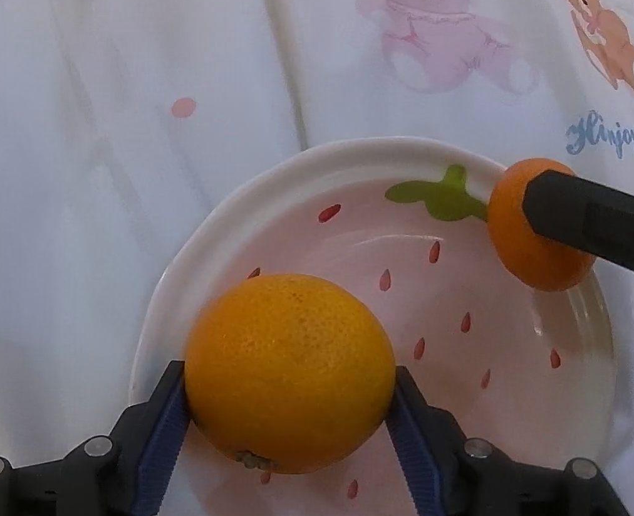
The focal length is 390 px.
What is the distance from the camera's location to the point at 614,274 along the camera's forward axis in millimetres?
159

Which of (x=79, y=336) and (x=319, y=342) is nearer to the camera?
(x=319, y=342)

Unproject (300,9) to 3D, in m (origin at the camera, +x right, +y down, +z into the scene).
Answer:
(-0.006, -0.125, 0.165)

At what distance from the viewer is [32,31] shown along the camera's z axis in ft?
0.442

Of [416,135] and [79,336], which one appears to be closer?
[79,336]

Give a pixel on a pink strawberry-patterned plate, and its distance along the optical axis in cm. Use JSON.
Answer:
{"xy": [222, 222], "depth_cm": 12.9}

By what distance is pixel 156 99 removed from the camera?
146mm

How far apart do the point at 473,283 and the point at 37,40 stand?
0.798 feet

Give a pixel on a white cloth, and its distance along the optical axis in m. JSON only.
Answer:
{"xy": [96, 122], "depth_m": 0.139}

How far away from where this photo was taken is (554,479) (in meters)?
0.063

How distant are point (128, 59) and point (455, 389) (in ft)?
0.680

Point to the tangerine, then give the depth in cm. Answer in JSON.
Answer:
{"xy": [516, 241], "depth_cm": 10.6}

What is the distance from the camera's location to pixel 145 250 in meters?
0.134

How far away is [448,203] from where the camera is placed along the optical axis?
6.00 inches

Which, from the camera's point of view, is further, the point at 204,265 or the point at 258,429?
the point at 204,265

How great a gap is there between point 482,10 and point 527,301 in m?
0.175

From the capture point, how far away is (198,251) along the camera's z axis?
126 mm

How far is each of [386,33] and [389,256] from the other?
0.381ft

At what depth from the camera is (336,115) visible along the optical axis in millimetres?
159

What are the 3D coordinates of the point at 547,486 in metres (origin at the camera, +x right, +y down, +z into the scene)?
(0.051, 0.048, 0.062)
